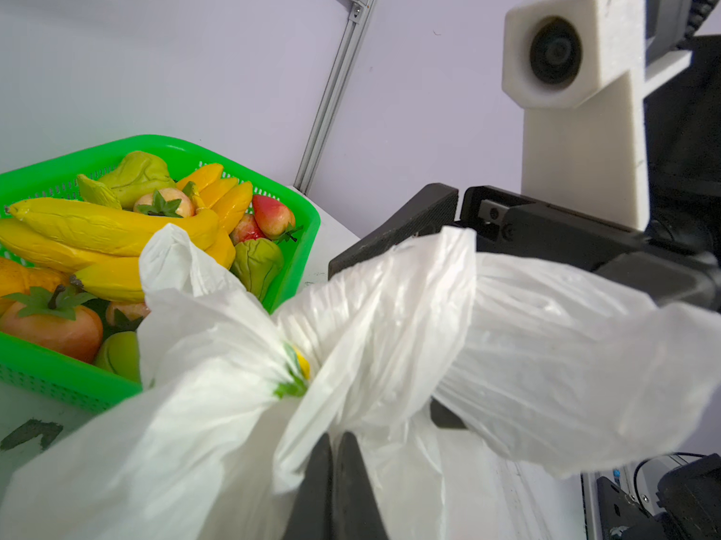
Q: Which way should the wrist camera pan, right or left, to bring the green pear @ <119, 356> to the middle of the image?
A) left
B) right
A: A) left
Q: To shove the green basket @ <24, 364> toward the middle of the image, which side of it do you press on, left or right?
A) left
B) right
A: A) left
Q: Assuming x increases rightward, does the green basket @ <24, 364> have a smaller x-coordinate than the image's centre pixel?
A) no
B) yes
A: B) yes
